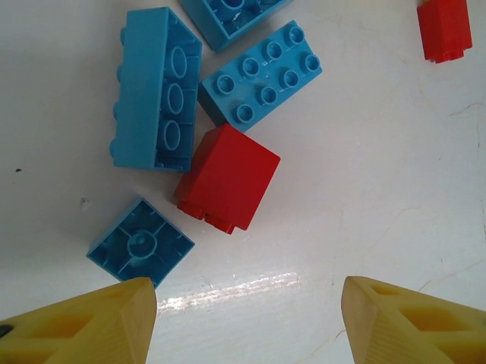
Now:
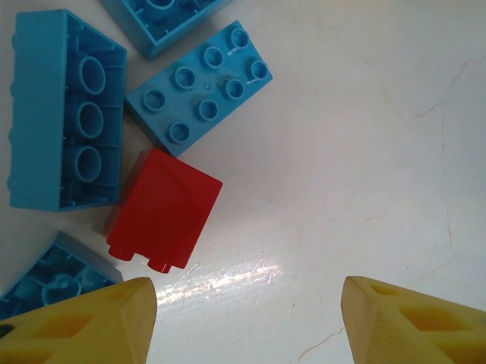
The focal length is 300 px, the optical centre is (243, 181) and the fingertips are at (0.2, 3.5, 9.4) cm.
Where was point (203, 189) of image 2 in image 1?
[265, 162]
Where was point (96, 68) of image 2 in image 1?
[181, 56]
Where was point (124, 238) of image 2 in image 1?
[198, 198]
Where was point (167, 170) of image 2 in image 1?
[236, 142]
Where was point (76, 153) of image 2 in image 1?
[165, 124]
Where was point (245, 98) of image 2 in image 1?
[299, 87]
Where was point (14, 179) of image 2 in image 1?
[117, 142]
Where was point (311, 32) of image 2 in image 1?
[355, 33]
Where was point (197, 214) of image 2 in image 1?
[259, 183]
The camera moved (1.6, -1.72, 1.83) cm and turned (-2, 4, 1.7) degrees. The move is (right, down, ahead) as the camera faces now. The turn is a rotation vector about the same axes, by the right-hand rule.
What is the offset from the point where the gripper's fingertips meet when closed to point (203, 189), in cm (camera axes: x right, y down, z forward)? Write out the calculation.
In image 1: (265, 162)
Lens distortion: small
With the camera's turn undone = (265, 162) rotated by (2, -4, -1.7) degrees = (243, 151)
Parallax in x = 243 - 203 = 40 px
Pixels from centre = 243 - 243 = 0 px
Depth = (focal length · move right - pixels from centre · move ahead) / parallax = (300 · 1.6 - 0 · 1.83) / 40 = (480 - 0) / 40 = 480 / 40 = 12.0 cm
Right of the camera = (x - centre x) · depth / focal length = (203 - 243) · 12.0 / 300 = -1.6 cm
Down from the camera = (y - centre y) · depth / focal length = (189 - 181) · 12.0 / 300 = 0.3 cm
Offset = (right, down, depth) - fingertips = (-1.6, 0.3, 12.0) - (0.2, 3.5, 9.4) = (-1.8, -3.2, 2.6) cm
Is that point where the fingertips would close? no
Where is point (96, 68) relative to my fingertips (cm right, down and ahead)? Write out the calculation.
In image 1: (181, 56)
Lens distortion: small
With the camera's turn undone = (181, 56) rotated by (2, -4, -1.7) degrees = (154, 43)
Parallax in x = 154 - 96 = 58 px
Pixels from centre = 154 - 243 = -89 px
Depth = (focal length · move right - pixels from centre · move ahead) / parallax = (300 · 1.6 - (-89) · 1.83) / 58 = (480 - (-162.87)) / 58 = 642.87 / 58 = 11.1 cm
Right of the camera = (x - centre x) · depth / focal length = (96 - 243) · 11.1 / 300 = -5.4 cm
Down from the camera = (y - centre y) · depth / focal length = (68 - 181) · 11.1 / 300 = -4.2 cm
Offset = (right, down, depth) - fingertips = (-5.4, -4.2, 11.1) - (0.2, 3.5, 9.4) = (-5.6, -7.7, 1.7) cm
Is that point where the fingertips would close? no
